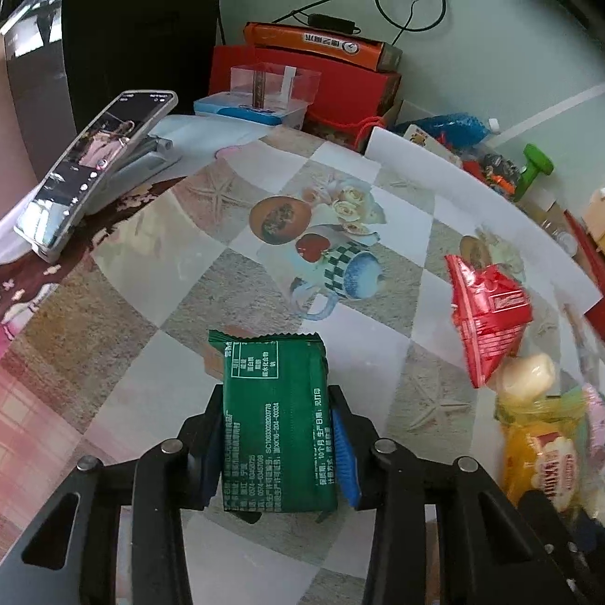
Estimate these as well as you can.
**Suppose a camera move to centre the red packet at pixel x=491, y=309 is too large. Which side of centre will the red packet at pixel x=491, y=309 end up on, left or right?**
left

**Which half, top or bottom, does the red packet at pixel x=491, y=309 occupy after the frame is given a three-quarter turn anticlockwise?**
bottom

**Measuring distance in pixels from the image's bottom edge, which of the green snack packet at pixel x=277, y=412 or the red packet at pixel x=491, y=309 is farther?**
the red packet

